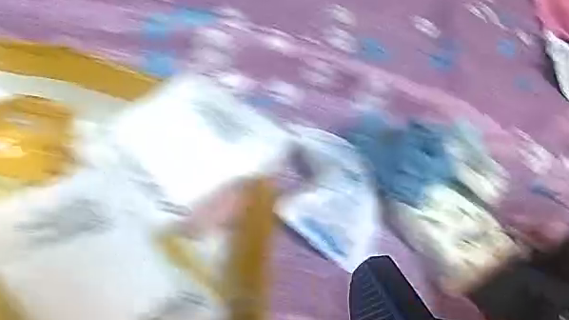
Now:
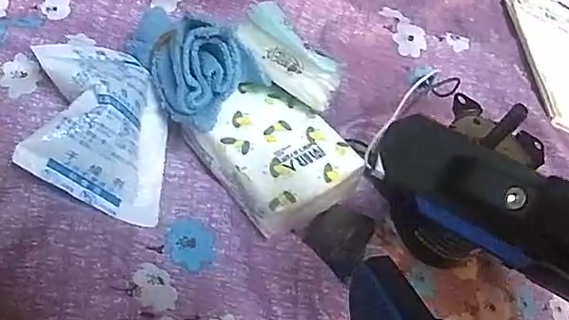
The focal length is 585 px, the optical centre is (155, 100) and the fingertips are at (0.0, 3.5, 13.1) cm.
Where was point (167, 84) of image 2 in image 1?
[385, 169]
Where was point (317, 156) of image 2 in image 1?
[484, 238]
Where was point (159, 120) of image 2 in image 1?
[371, 196]
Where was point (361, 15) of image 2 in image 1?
[503, 133]
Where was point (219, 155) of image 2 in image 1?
[417, 228]
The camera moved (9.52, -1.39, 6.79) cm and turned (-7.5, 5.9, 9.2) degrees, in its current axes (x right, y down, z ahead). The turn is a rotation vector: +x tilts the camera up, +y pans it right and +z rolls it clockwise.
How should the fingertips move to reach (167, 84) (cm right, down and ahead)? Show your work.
Same point in image 1: (385, 169)
Lens distortion: too large to triangulate
Estimated depth ≈ 26.0 cm
Right of the camera = (x − centre x) × depth ÷ focal length = (167 − 155) × 26.0 ÷ 585 = 0.5 cm
Down from the camera = (y − centre y) × depth ÷ focal length = (84 − 100) × 26.0 ÷ 585 = -0.7 cm
From the fingertips = (right, down, depth) − fingertips = (0.5, -0.7, 26.0) − (0.0, 3.5, 13.1) = (0.5, -4.2, 12.9) cm
Would closing now pinch that exact spot? no
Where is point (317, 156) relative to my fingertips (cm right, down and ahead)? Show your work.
Same point in image 1: (484, 238)
Lens distortion: too large to triangulate
Estimated depth ≈ 24.6 cm
Right of the camera ≈ 7.0 cm
Down from the camera ≈ 2.4 cm
From the fingertips = (right, down, depth) − fingertips = (7.0, 2.4, 24.6) − (0.0, 3.5, 13.1) = (7.0, -1.1, 11.5) cm
Would closing now pinch that exact spot? no
